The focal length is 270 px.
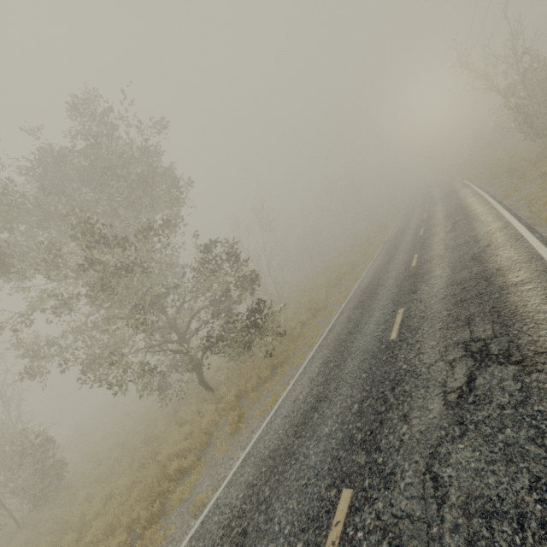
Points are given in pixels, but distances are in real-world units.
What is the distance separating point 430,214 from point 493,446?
21.2m

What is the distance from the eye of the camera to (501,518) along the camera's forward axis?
276 centimetres

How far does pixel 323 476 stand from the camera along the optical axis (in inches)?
181

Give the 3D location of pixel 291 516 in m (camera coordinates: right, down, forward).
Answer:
(0.27, 3.80, 4.28)

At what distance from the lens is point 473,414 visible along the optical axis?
3.95m

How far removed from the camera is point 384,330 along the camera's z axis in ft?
26.5

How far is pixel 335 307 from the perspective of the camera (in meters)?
15.0

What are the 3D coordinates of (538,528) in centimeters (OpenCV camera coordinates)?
(246, 237, 254)

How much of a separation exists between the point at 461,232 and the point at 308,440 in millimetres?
11267

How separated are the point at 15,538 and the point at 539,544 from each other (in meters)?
18.3

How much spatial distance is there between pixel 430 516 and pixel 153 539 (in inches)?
261

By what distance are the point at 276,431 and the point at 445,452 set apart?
423 cm

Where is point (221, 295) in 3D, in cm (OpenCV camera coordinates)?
(-253, 107, 1338)

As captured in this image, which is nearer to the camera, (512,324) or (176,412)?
(512,324)

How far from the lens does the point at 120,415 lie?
2741 centimetres

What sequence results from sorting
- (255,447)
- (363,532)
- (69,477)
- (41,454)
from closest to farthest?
1. (363,532)
2. (255,447)
3. (41,454)
4. (69,477)

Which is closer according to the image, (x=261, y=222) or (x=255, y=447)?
(x=255, y=447)

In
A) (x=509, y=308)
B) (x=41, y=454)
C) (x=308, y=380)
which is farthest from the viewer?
(x=41, y=454)

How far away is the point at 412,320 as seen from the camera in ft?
24.7

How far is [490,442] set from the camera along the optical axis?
347cm
